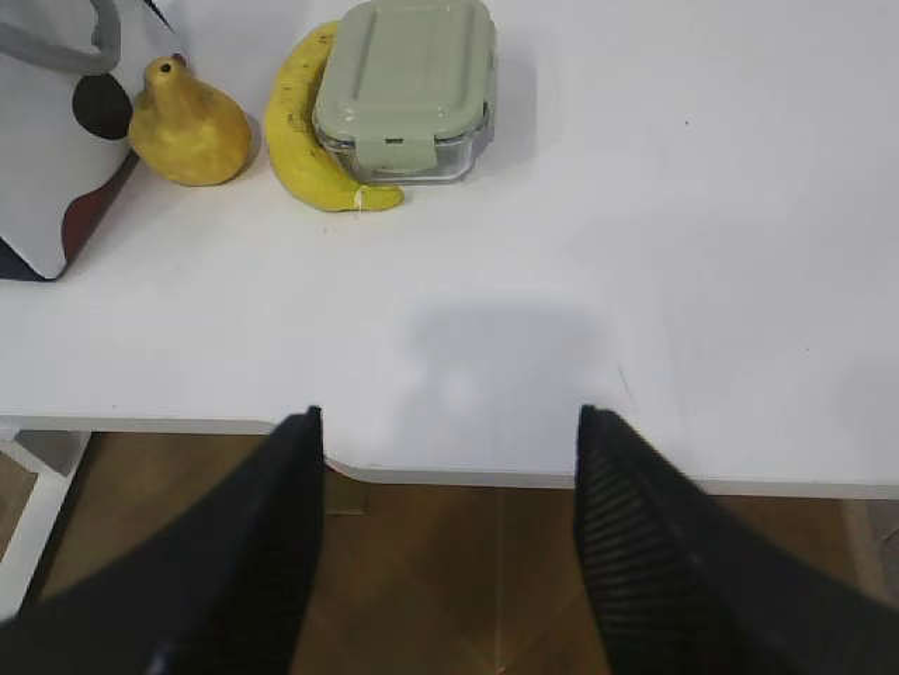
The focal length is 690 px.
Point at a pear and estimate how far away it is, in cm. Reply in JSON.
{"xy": [190, 127], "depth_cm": 42.5}
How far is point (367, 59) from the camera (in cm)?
42.8
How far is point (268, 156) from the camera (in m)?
0.49
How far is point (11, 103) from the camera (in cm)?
38.9
